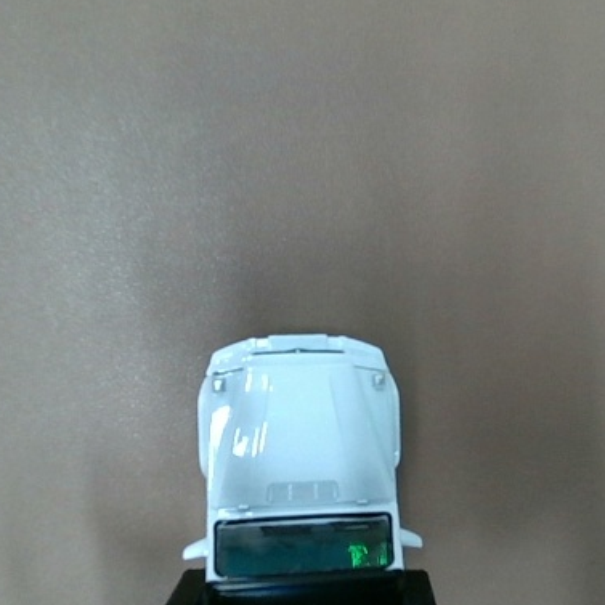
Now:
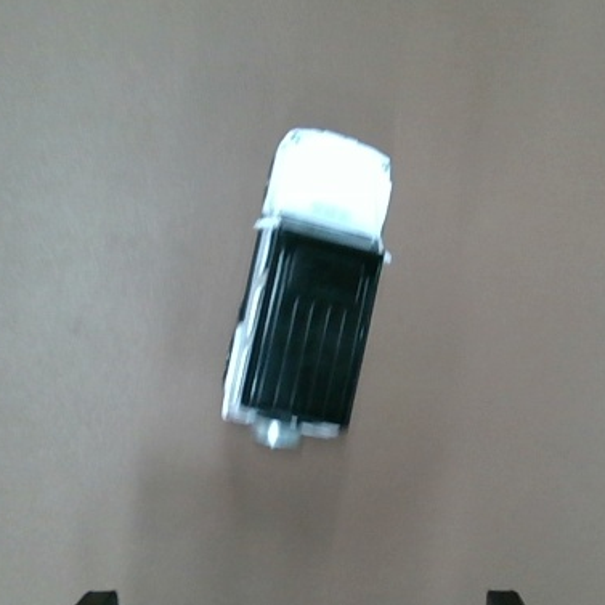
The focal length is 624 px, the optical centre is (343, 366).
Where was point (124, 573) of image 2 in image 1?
out of view
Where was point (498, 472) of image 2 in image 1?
out of view
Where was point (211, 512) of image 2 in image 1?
out of view
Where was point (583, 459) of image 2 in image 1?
out of view
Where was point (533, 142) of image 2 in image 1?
out of view
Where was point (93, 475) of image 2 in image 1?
out of view
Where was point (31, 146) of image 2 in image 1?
out of view
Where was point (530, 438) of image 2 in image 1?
out of view
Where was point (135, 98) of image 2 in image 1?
out of view
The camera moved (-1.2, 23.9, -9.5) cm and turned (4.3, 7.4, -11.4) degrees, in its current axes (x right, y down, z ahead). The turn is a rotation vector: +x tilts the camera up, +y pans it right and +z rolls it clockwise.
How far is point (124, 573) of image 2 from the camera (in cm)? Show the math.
In image 1: out of view, so can't triangulate
Depth by eye ≈ 26.1 cm
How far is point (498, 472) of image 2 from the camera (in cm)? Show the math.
In image 1: out of view, so can't triangulate
Depth by eye ≈ 30.1 cm
